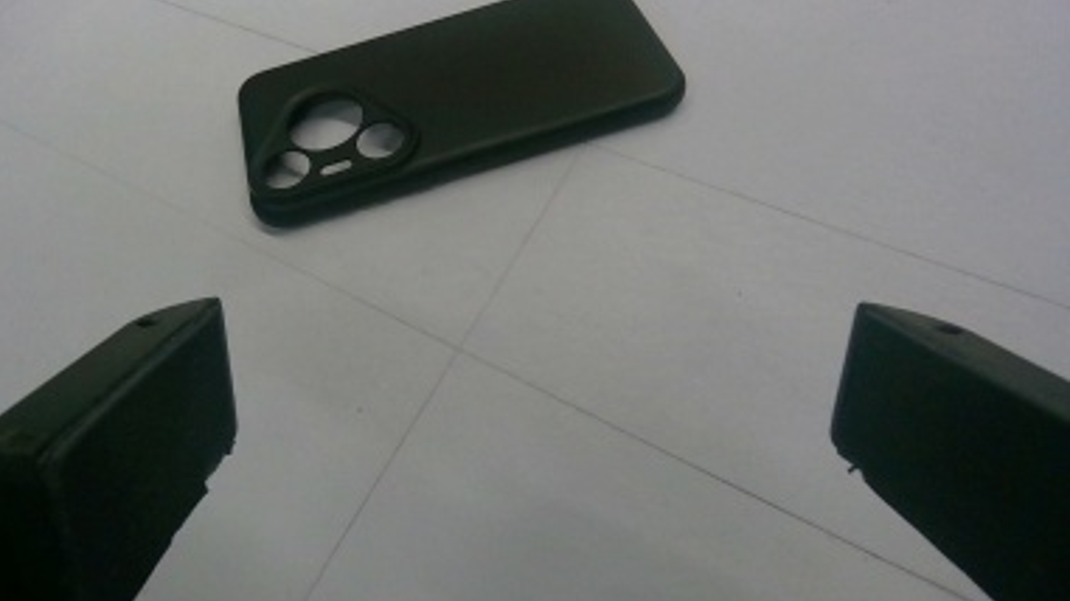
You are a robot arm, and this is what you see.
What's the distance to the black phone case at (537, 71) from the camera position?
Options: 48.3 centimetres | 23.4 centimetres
23.4 centimetres
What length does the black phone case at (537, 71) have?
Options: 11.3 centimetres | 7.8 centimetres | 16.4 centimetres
16.4 centimetres
